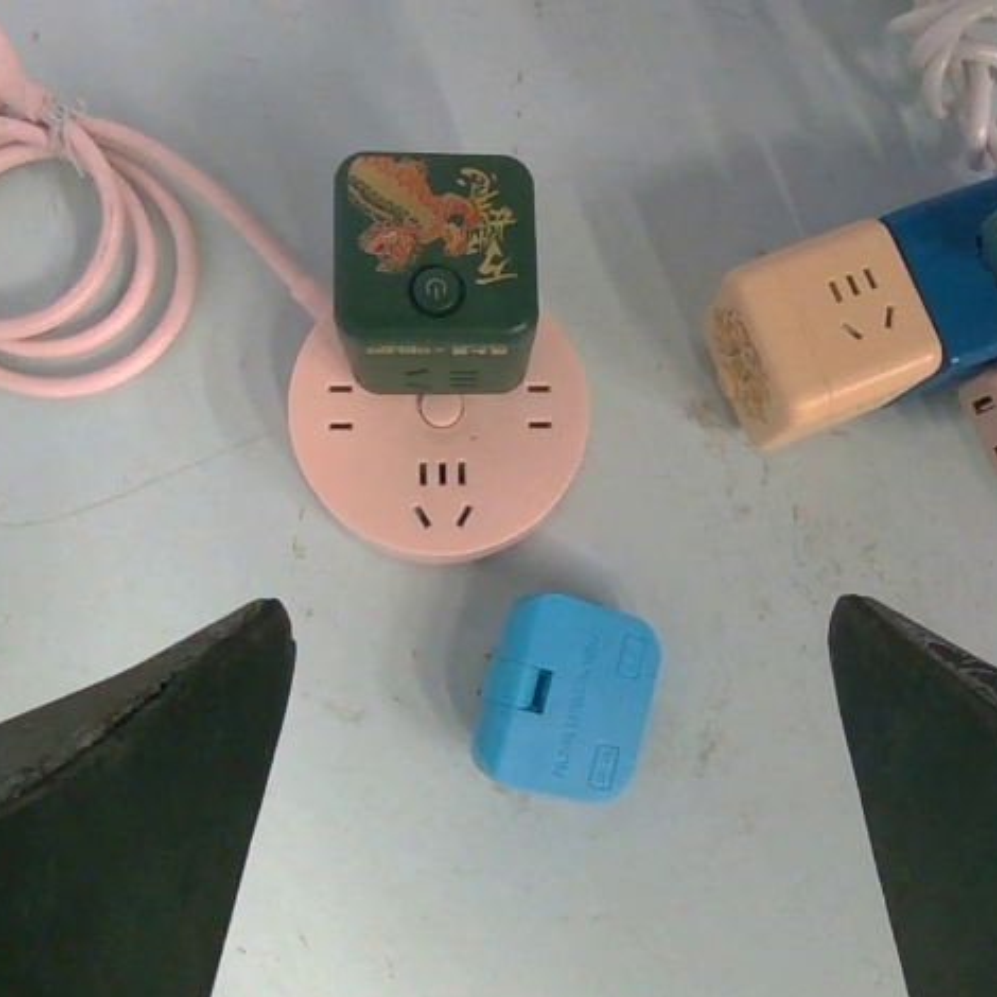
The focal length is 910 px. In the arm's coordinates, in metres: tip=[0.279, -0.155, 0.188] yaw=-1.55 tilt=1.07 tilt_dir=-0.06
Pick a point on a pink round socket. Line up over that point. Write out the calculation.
Pink round socket: pixel (393, 499)
Spot straight below the gripper: (503, 651)
Offset right in the picture ≈ -0.037 m
Offset up in the picture ≈ 0.049 m
Picture right, in the arm's axes = (cos(yaw), sin(yaw)) = (cos(-1.55), sin(-1.55)) = (0.021, -1.000)
Picture up, in the arm's axes = (-sin(yaw), cos(yaw)) = (1.000, 0.021)
Move = offset right * picture right + offset up * picture up = -0.037 * (0.021, -1.000) + 0.049 * (1.000, 0.021) = (0.048, 0.038) m
Target = tip + move = (0.279, -0.155) + (0.048, 0.038) = (0.327, -0.117) m
Distance to move = sqrt(0.048^2 + 0.038^2) = 0.061 m
Lined up before the move (within 0.02 m)? 0.061 >= 0.02, so no
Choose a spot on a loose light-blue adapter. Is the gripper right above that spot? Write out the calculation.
Loose light-blue adapter: pixel (565, 696)
Spot straight below the gripper: (503, 651)
Offset right in the picture ≈ 0.021 m
Offset up in the picture ≈ -0.015 m
Picture right, in the arm's axes = (cos(yaw), sin(yaw)) = (cos(-1.55), sin(-1.55)) = (0.021, -1.000)
Picture up, in the arm's axes = (-sin(yaw), cos(yaw)) = (1.000, 0.021)
Move = offset right * picture right + offset up * picture up = 0.021 * (0.021, -1.000) + (-0.015) * (1.000, 0.021) = (-0.015, -0.021) m
Target = tip + move = (0.279, -0.155) + (-0.015, -0.021) = (0.264, -0.176) m
Distance to move = sqrt((-0.015)^2 + (-0.021)^2) = 0.026 m
Lined up (within 0.02 m)? 0.026 >= 0.02, so no
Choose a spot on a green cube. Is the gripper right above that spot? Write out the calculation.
Green cube: pixel (435, 264)
Spot straight below the gripper: (503, 651)
Offset right in the picture ≈ -0.023 m
Offset up in the picture ≈ 0.103 m
Picture right, in the arm's axes = (cos(yaw), sin(yaw)) = (cos(-1.55), sin(-1.55)) = (0.021, -1.000)
Picture up, in the arm's axes = (-sin(yaw), cos(yaw)) = (1.000, 0.021)
Move = offset right * picture right + offset up * picture up = -0.023 * (0.021, -1.000) + 0.103 * (1.000, 0.021) = (0.103, 0.025) m
Target = tip + move = (0.279, -0.155) + (0.103, 0.025) = (0.382, -0.130) m
Distance to move = sqrt(0.103^2 + 0.025^2) = 0.106 m
Lined up (within 0.02 m)? 0.106 >= 0.02, so no
